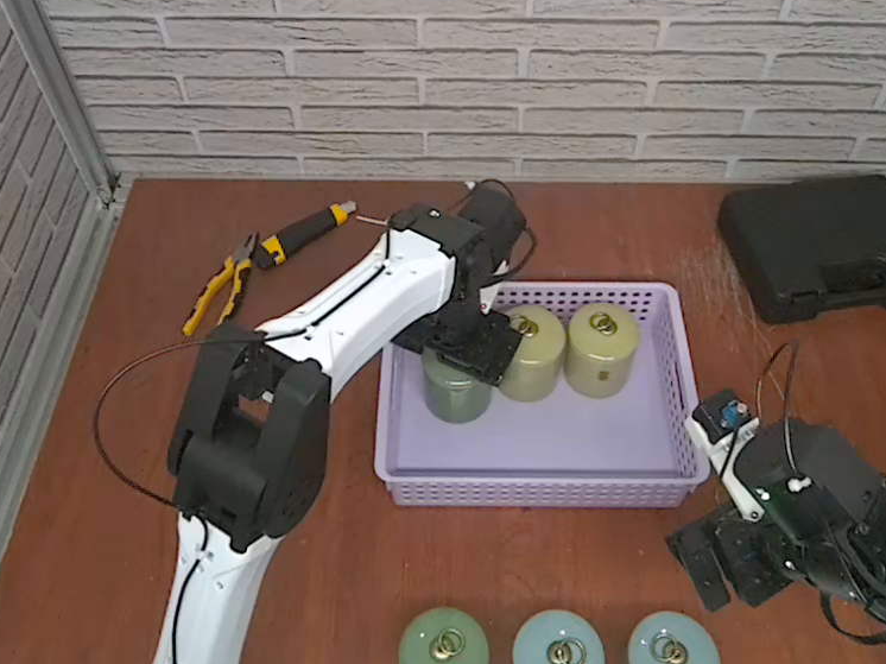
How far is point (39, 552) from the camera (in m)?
0.90
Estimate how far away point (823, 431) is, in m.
0.53
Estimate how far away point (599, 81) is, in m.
1.14
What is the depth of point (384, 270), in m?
0.66
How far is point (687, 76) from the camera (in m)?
1.13
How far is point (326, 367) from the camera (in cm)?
57.1
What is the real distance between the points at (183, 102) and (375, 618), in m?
0.71
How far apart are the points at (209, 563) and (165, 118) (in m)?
0.76
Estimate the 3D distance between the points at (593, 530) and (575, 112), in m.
0.56
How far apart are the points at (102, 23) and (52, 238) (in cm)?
29.1
